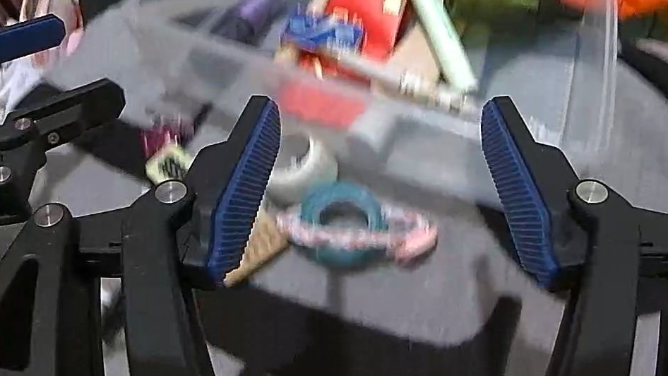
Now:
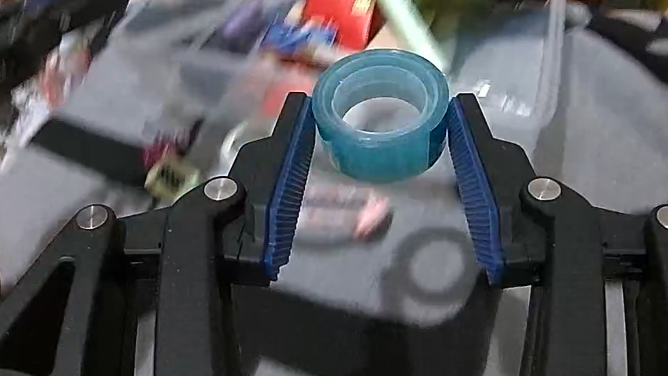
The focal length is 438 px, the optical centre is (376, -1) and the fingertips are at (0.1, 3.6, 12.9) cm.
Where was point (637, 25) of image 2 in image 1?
[664, 60]
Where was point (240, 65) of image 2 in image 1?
[255, 53]
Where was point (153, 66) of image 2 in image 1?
[157, 42]
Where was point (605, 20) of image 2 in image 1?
[636, 51]
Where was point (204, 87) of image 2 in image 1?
[213, 73]
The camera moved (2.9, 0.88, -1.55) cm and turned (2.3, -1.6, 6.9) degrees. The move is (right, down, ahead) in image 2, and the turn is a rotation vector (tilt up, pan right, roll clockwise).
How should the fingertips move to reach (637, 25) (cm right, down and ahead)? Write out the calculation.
Same point in image 1: (664, 60)
Lens distortion: too large to triangulate
Depth by eye ≈ 23.6 cm
Right of the camera ≈ 16.2 cm
Down from the camera ≈ 1.6 cm
Offset = (right, down, depth) − fingertips = (16.2, 1.6, 23.6) − (0.1, 3.6, 12.9) = (16.1, -2.0, 10.7) cm
Between the fingers? no
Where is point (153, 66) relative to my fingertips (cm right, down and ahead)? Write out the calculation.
Same point in image 1: (157, 42)
Lens distortion: too large to triangulate
Depth by eye ≈ 24.2 cm
Right of the camera ≈ -13.7 cm
Down from the camera ≈ 4.2 cm
Offset = (right, down, depth) − fingertips = (-13.7, 4.2, 24.2) − (0.1, 3.6, 12.9) = (-13.8, 0.6, 11.3) cm
Between the fingers? no
